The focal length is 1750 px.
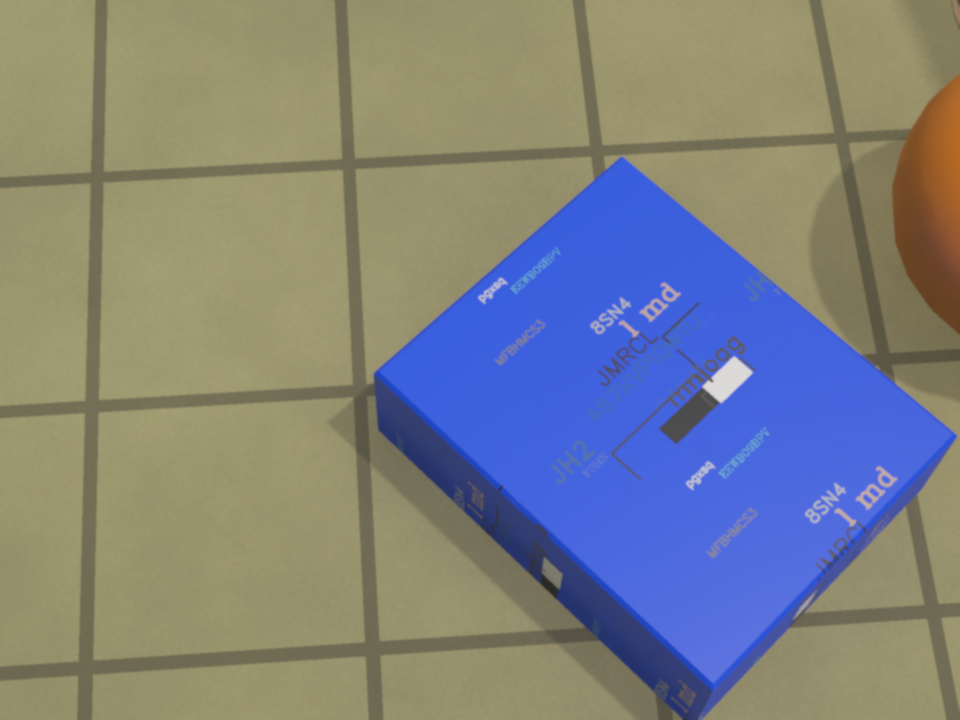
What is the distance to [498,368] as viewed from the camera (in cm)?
33.0

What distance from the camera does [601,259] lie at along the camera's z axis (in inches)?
13.40

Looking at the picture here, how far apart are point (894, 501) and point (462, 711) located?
9.0cm

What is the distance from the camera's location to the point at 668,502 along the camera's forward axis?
0.319 metres

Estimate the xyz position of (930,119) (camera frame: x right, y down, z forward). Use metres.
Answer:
(0.087, -0.047, 0.339)

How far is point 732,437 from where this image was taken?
0.325m

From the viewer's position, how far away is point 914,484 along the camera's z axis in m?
0.328

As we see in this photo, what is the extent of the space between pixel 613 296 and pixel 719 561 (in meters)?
0.056

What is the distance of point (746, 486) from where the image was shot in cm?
32.0

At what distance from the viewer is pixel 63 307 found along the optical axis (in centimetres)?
36.6

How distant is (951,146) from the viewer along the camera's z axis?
329 mm

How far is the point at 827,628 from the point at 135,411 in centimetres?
14.5

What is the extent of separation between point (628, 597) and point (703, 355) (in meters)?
0.051

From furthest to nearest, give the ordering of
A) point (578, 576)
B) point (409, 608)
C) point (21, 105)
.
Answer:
point (21, 105) > point (409, 608) > point (578, 576)

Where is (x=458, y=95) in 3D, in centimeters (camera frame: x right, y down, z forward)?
(-0.5, -5.9, 39.1)

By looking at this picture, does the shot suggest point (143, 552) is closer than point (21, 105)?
Yes

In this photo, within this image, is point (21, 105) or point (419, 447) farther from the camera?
point (21, 105)

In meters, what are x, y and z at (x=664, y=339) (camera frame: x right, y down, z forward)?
(0.035, -0.004, 0.333)

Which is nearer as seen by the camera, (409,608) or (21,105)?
(409,608)

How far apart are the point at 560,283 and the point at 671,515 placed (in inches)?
2.02

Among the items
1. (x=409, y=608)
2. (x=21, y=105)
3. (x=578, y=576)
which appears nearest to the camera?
(x=578, y=576)

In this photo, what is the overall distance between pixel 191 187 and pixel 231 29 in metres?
0.042

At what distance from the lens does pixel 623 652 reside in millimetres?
330
